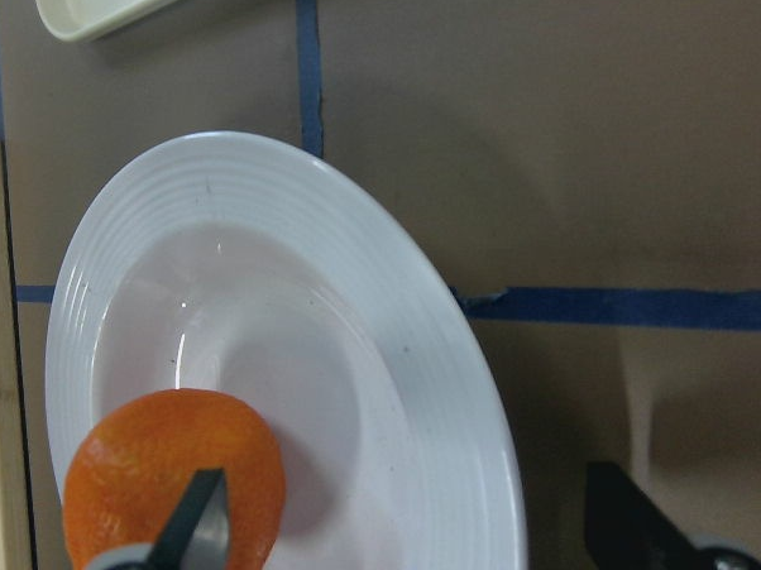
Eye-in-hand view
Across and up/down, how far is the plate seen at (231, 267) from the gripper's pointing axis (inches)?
left: 2.3 in and up: 2.0 in
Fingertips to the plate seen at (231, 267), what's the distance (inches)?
3.8 in
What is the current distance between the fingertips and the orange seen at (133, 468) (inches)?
3.3 in
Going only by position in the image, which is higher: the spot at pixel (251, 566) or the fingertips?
the fingertips
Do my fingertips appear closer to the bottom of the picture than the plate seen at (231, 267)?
yes
